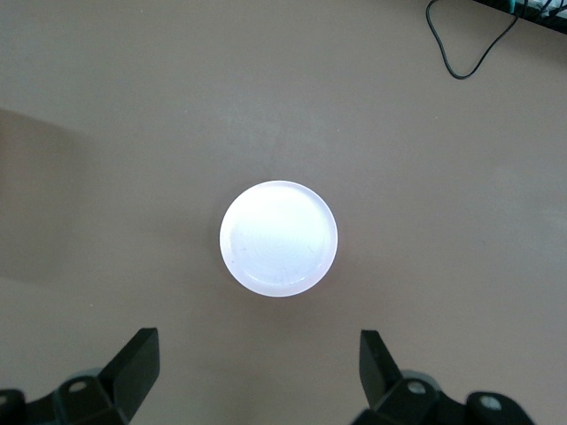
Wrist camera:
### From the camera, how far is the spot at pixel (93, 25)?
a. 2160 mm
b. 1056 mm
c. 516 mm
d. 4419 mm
c. 516 mm

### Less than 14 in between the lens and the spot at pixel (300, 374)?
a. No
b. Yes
a. No

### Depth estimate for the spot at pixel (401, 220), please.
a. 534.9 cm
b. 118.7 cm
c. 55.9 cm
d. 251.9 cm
c. 55.9 cm

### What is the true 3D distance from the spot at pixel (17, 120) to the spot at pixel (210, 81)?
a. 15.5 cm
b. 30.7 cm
b. 30.7 cm

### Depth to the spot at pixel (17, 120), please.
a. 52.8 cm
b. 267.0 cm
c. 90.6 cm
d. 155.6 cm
a. 52.8 cm

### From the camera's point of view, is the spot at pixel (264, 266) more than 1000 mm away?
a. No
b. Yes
a. No

